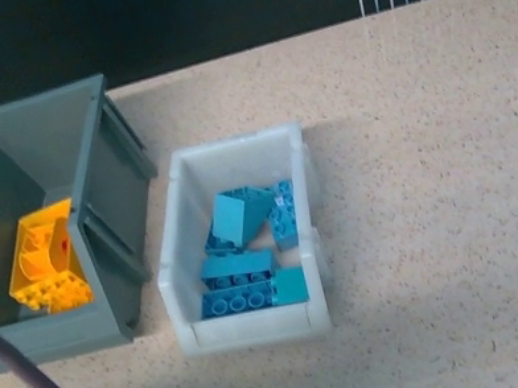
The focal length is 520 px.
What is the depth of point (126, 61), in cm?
66.0
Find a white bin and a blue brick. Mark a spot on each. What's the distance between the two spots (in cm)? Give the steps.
White bin: pixel (263, 157), depth: about 46.6 cm
Blue brick: pixel (242, 298), depth: about 42.8 cm
Offset in the image plane: about 12.4 cm
Depth offset = 46.6 - 42.8 = 3.8 cm
Total distance = sqrt(offset in the image plane^2 + depth offset^2) = sqrt(12.4^2 + 3.8^2) = 13.0 cm
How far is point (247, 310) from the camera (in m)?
0.424
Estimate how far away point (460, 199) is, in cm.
45.9
